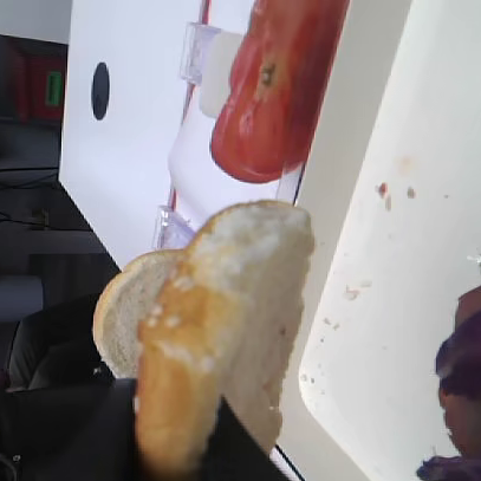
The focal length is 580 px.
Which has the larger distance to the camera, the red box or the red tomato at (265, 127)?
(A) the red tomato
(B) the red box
(B)
